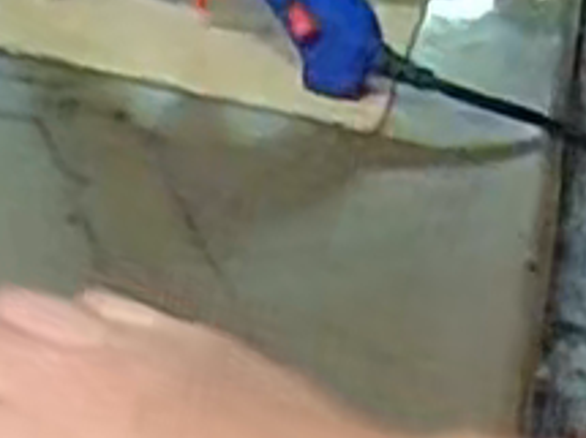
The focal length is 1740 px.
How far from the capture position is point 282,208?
1.659 ft

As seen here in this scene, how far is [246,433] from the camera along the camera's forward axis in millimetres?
343

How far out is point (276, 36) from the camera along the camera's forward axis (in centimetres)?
56.7

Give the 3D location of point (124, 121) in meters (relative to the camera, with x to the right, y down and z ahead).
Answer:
(-0.052, -0.030, 0.528)

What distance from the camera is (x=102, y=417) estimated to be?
34.3cm

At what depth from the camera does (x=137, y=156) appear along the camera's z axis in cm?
51.4

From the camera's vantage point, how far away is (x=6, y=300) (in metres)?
0.384

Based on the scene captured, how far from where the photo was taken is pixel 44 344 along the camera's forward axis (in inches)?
14.42

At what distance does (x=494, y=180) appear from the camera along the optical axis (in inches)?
20.14

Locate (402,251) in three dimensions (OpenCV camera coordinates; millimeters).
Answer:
(30, 9, 487)

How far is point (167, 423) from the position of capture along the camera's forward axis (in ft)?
1.120
